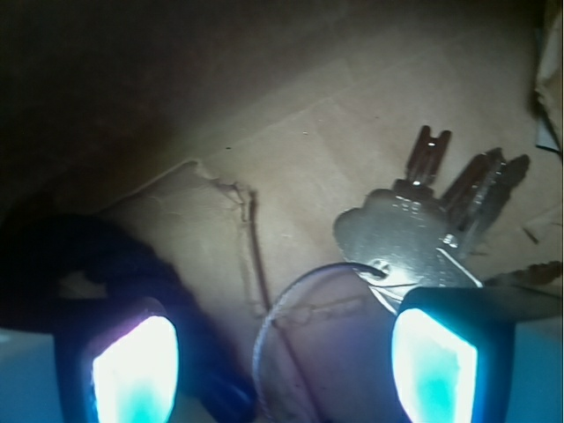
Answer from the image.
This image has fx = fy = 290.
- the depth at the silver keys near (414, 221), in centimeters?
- 8.7 centimetres.
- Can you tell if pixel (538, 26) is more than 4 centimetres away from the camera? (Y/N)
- Y.
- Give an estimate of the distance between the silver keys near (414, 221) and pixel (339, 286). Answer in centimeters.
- 3.0 centimetres.
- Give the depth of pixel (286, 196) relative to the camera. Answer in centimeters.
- 9.5 centimetres.
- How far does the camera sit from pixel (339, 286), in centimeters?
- 8.8 centimetres.
